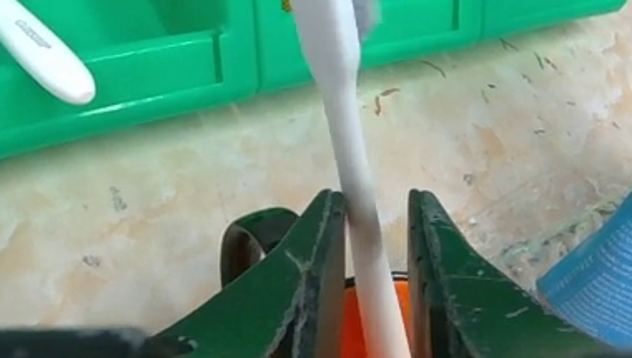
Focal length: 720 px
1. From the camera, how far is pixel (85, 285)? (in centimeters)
25.2 cm
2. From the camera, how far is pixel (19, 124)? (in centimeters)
23.6 cm
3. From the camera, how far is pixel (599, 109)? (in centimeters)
38.4 cm
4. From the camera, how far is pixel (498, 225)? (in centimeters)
31.9 cm
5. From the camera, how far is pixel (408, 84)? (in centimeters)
34.8 cm
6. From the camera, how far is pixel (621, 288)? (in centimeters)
18.1 cm
